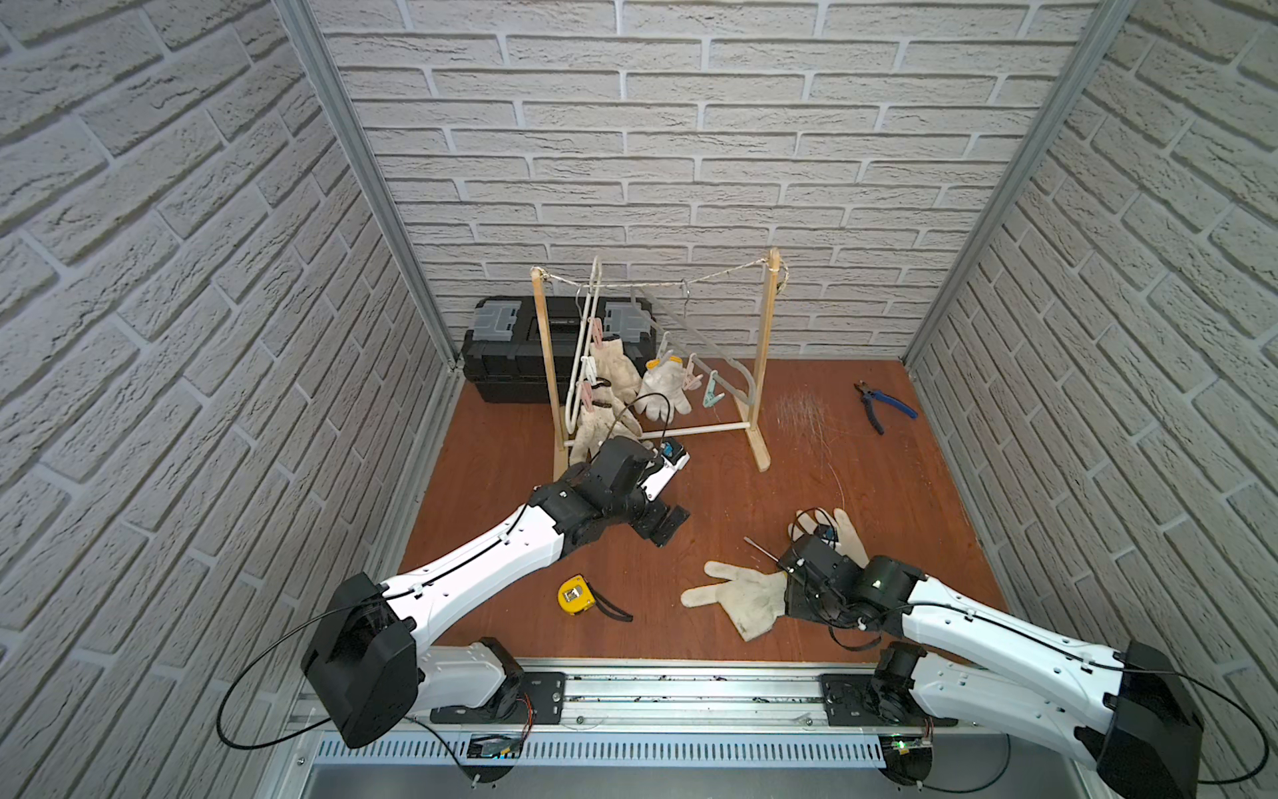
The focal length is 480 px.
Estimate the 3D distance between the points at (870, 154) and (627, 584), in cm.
90.4
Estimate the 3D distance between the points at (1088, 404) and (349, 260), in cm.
125.1
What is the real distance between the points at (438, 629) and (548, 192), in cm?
80.1
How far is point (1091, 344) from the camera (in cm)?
74.5
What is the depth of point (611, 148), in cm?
88.1
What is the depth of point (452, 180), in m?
0.92
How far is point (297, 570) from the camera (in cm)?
74.2
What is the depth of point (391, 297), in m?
1.00
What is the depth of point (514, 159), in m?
0.90
